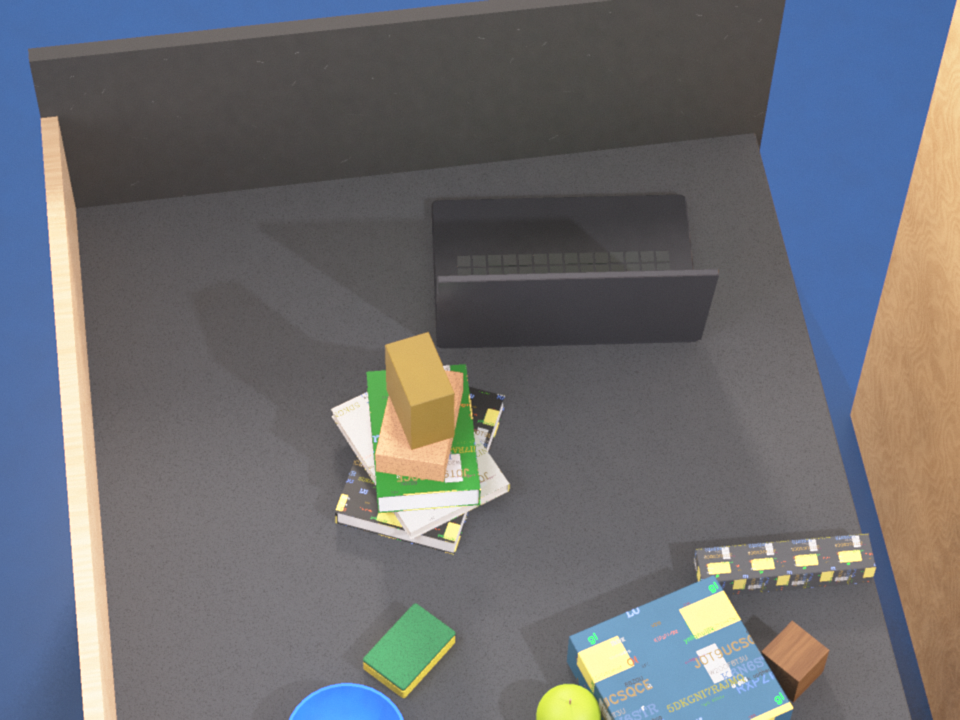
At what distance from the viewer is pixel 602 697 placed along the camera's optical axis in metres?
2.782

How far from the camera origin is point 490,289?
2.935m

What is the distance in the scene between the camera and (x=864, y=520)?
386.8 cm

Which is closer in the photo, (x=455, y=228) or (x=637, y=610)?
(x=637, y=610)

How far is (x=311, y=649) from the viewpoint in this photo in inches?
113.26

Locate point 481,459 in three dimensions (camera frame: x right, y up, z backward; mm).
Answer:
(2, -116, -2967)

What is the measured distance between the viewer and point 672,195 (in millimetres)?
3221

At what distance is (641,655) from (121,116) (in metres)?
0.909

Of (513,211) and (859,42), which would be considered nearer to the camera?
(513,211)

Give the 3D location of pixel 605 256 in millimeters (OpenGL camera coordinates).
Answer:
(156, 129, -3166)

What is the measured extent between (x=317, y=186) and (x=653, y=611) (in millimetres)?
753

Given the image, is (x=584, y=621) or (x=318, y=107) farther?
(x=318, y=107)

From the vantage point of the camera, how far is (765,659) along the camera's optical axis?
283.0 cm

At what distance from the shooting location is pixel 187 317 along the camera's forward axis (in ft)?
10.243

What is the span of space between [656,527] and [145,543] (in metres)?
0.593

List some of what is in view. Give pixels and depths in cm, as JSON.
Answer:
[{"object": "sponge", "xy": [409, 650], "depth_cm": 285.0}, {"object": "cube", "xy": [795, 660], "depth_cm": 281.9}]

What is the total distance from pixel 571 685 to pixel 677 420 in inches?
15.97

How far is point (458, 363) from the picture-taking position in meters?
3.091
